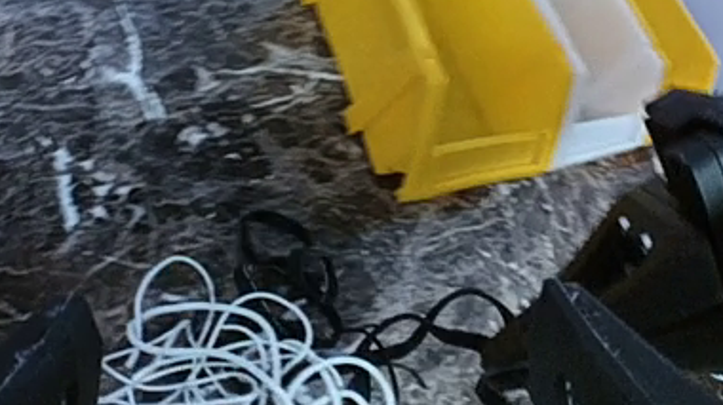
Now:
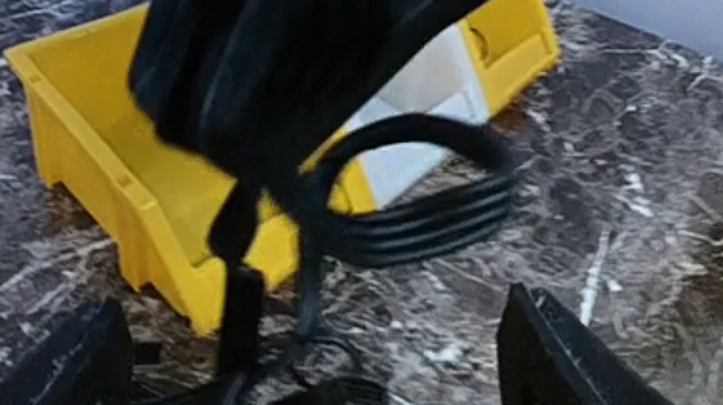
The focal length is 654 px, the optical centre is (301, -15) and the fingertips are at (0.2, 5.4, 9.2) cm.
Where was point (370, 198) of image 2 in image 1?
[548, 160]
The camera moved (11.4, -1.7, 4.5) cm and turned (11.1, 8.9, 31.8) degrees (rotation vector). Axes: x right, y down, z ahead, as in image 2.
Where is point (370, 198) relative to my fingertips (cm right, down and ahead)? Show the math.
Match in image 1: (548, 160)
Lens distortion: too large to triangulate
Estimated depth ≈ 33.0 cm
Right of the camera ≈ 3.6 cm
Down from the camera ≈ 11.2 cm
Offset = (right, down, depth) - fingertips = (3.6, 11.2, 33.0) - (0.2, 5.4, 9.2) = (3.4, 5.8, 23.8) cm
Between the fingers? no
